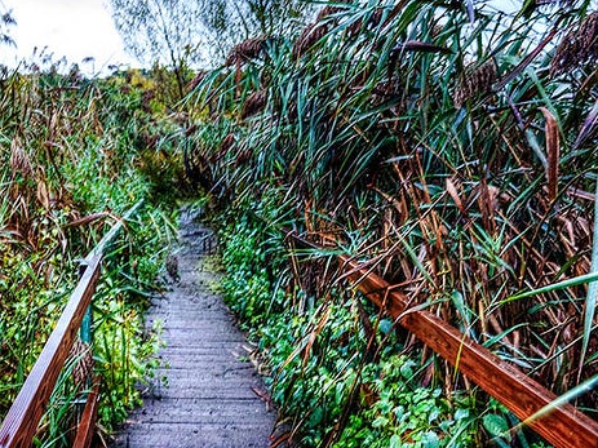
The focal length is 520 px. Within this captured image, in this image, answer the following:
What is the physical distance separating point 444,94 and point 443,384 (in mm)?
1163

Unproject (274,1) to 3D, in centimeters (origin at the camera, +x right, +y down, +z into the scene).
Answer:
(-62, -563, 1260)

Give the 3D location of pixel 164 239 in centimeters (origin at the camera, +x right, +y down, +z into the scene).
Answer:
(-139, 16, 518)

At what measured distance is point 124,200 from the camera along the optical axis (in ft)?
17.2

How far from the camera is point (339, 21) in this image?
275cm

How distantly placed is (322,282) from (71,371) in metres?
1.45

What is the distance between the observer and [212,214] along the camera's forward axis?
686cm

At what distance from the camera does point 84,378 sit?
2505 mm

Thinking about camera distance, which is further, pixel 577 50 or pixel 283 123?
pixel 283 123

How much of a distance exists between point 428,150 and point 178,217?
188 inches

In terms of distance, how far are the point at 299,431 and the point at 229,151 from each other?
2454 millimetres

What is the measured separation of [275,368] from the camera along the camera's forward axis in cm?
341

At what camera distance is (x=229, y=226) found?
6021mm

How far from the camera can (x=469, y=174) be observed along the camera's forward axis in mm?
2331

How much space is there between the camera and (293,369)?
122 inches

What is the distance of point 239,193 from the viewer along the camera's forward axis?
478 cm

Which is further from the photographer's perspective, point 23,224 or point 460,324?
point 23,224

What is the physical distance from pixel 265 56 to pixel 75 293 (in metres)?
2.07

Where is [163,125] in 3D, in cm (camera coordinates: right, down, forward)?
(-200, -144, 727)

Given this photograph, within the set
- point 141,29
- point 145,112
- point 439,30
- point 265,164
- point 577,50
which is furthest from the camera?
point 141,29

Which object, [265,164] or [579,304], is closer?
[579,304]

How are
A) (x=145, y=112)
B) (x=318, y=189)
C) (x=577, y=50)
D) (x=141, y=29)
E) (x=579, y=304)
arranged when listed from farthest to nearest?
(x=141, y=29), (x=145, y=112), (x=318, y=189), (x=579, y=304), (x=577, y=50)

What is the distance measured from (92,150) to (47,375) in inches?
153
